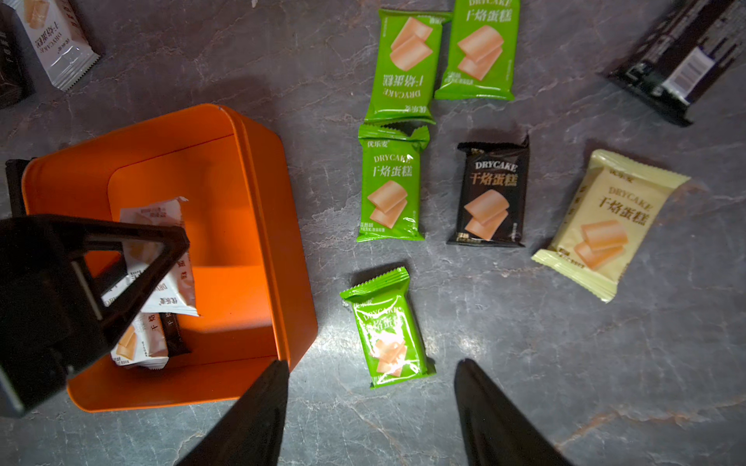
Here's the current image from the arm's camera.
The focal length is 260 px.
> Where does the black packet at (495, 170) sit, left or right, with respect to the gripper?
Right.
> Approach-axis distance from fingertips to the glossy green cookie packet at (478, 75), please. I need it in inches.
6 inches.
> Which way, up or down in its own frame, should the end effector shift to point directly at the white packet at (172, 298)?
Down.
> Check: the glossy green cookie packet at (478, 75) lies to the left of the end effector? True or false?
False.
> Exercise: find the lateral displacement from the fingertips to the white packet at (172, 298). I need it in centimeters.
Left: 14 centimeters.
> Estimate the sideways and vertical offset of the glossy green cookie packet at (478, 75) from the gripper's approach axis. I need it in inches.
Right: 3 inches, up: 4 inches.
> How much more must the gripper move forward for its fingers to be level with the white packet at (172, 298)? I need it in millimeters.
86 millimeters.
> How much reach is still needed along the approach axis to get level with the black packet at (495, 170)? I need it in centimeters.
11 centimeters.
